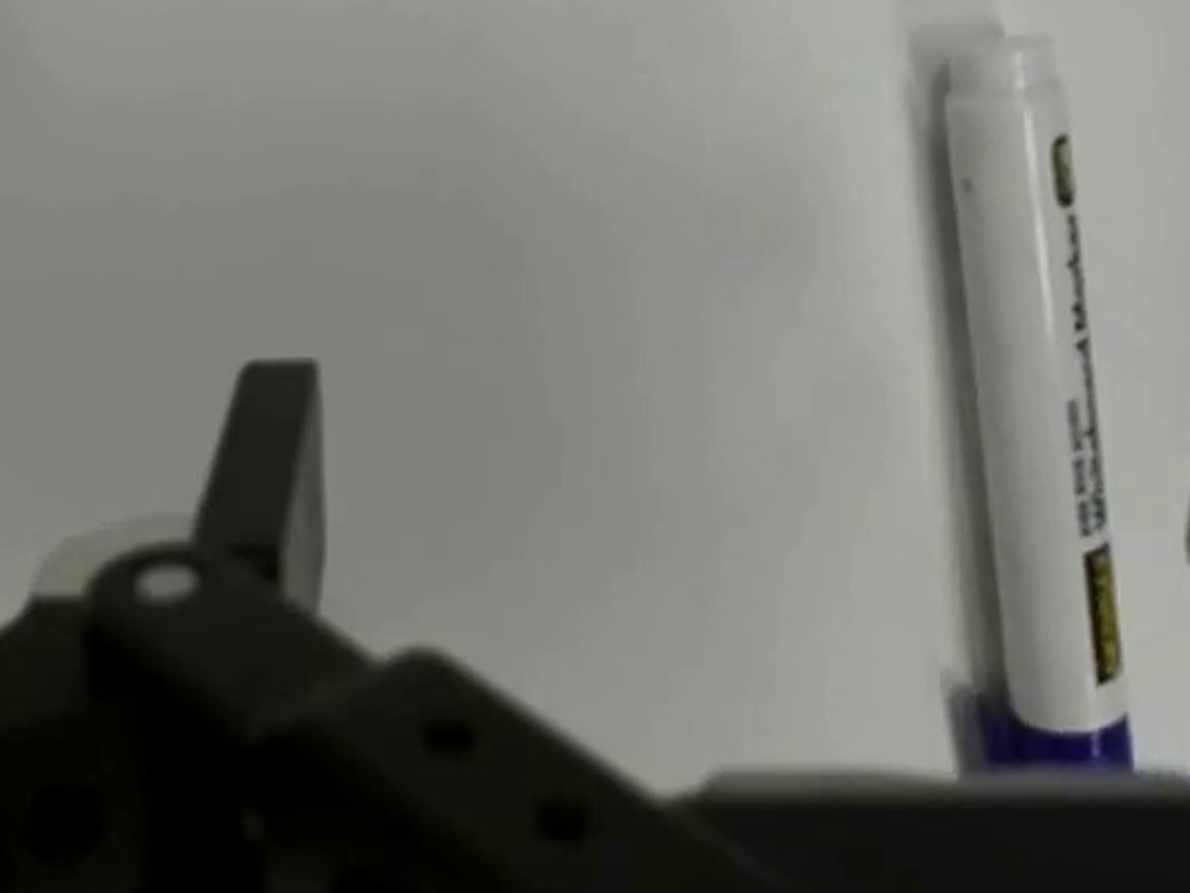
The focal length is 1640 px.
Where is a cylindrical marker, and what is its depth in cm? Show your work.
Position in the image: (1054, 719)
Edges: (976, 411), (1094, 400)
Size in pixels = √((1094 − 976)² + (411 − 400)²) = 119 px
Real size ≈ 1.6 cm
Distance = focal length × real size ÷ size in pixels = 1640 × 1.6 ÷ 119 = 22.1 cm
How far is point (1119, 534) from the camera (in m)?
0.24
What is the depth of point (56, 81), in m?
0.21
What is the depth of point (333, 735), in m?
0.09
